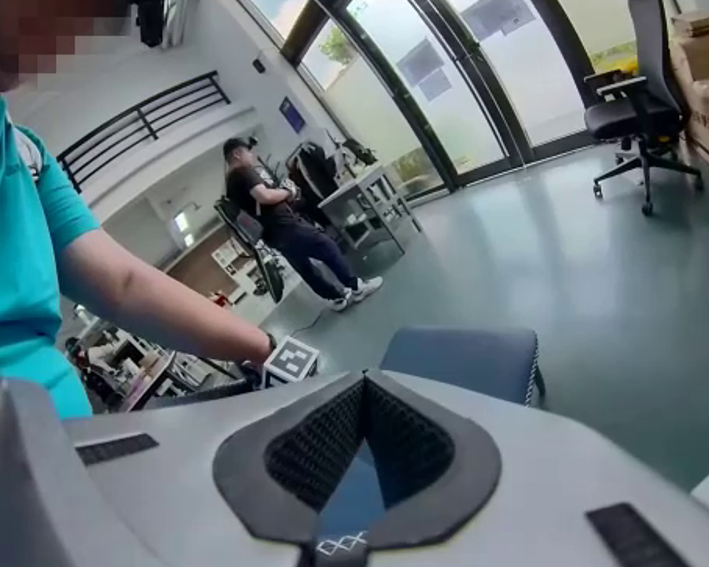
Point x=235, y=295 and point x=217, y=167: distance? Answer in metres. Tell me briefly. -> Between point x=235, y=295 and point x=217, y=167, the distance is 3.777 m.
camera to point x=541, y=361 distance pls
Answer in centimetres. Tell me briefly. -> The camera is separated from point x=541, y=361 by 70.7 cm.
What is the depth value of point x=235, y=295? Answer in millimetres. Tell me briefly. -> The depth of point x=235, y=295 is 6585 mm.
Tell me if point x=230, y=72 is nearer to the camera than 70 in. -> Nope
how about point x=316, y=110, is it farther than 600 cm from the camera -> Nope
